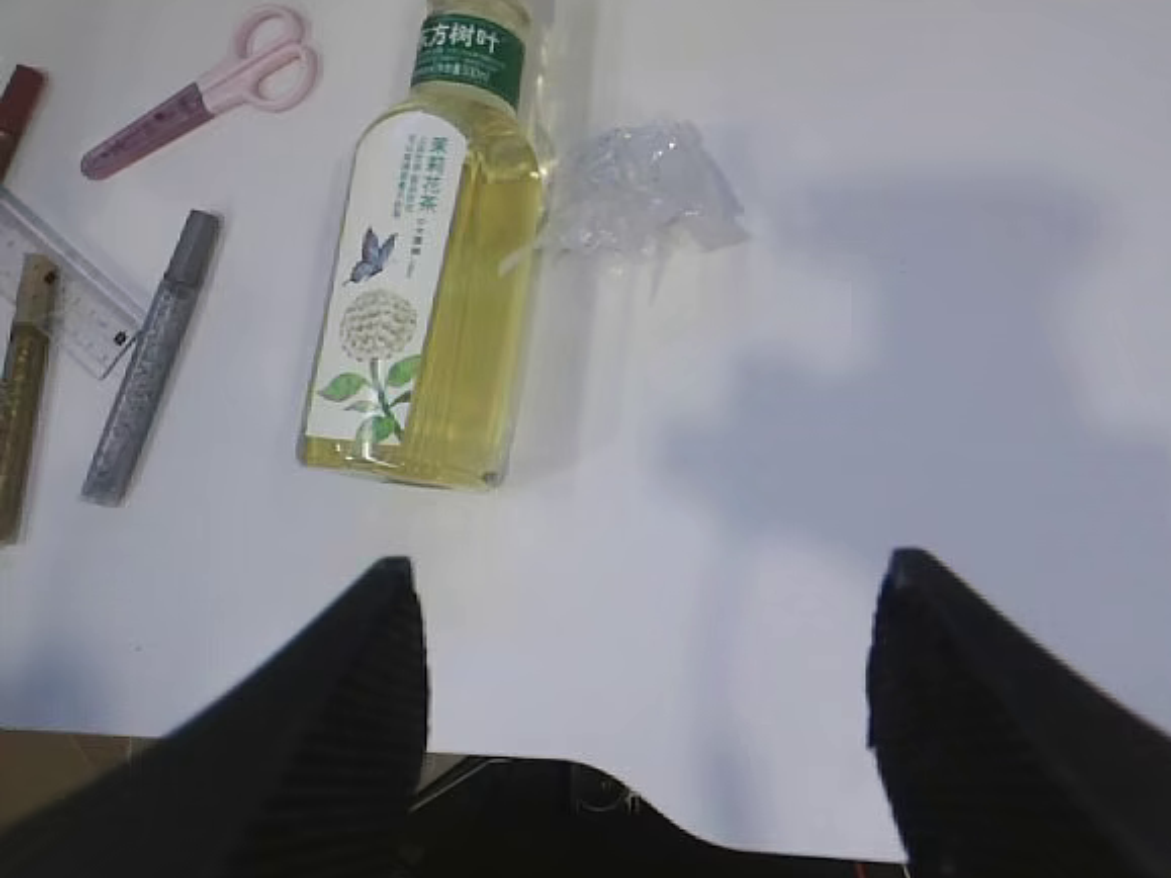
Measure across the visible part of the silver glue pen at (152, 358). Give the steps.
True size ≈ 12.9 cm
Edges: (101, 503), (204, 214)
Size in pixels = √((204 − 101)² + (503 − 214)²) = 307 px
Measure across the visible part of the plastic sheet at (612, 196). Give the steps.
True size ≈ 6.6 cm
Edges: (549, 206), (725, 179)
Size in pixels = √((725 − 549)² + (206 − 179)²) = 178 px
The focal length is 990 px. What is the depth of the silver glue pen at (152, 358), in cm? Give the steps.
Distance = focal length × true size / size in pixels = 990 × 12.9 / 307 = 41.6 cm
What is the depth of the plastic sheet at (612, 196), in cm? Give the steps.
Distance = focal length × true size / size in pixels = 990 × 6.6 / 178 = 36.7 cm
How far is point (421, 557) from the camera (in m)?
0.38
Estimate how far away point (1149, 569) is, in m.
0.31
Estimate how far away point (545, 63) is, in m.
0.41
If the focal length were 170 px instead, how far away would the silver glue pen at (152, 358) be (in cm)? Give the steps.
Distance = focal length × true size / size in pixels = 170 × 12.9 / 307 = 7.1 cm
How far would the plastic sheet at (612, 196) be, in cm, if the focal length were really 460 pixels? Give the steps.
Distance = focal length × true size / size in pixels = 460 × 6.6 / 178 = 17.1 cm
